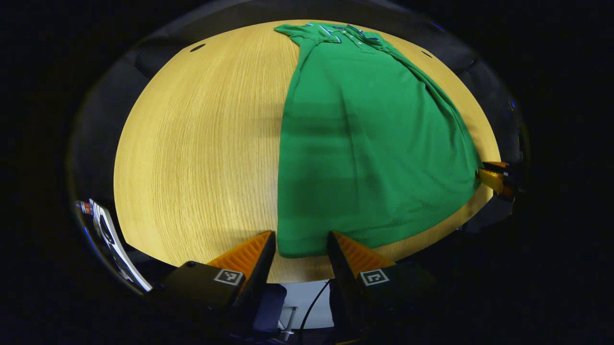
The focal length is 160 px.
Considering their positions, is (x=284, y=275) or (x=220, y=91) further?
(x=220, y=91)

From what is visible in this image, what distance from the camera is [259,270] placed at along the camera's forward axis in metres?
0.08

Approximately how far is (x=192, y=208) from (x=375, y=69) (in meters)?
0.33

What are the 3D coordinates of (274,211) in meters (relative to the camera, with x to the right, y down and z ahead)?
(-0.028, 0.037, 0.130)

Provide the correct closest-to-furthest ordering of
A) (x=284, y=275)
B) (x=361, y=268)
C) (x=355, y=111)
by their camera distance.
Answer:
(x=361, y=268) < (x=284, y=275) < (x=355, y=111)

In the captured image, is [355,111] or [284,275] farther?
[355,111]

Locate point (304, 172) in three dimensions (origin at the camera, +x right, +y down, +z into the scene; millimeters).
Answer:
(-1, -2, 136)

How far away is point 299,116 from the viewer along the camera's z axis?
0.14 metres

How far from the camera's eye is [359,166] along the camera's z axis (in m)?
0.14

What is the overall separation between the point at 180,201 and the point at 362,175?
192 millimetres

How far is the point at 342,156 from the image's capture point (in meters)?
0.14

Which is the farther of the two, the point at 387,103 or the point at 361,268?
the point at 387,103

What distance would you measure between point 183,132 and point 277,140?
0.12 m

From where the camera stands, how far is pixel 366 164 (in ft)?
0.46

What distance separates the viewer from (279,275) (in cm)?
12.1

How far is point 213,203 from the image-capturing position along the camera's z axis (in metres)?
0.13

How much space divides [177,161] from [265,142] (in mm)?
111

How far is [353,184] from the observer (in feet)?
0.45

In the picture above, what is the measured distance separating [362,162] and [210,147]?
15.5 cm

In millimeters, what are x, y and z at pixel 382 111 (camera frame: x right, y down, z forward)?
(90, -84, 150)

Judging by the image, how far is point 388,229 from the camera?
0.13m

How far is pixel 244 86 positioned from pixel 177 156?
12.7 cm

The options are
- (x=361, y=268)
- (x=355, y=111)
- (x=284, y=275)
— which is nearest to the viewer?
(x=361, y=268)
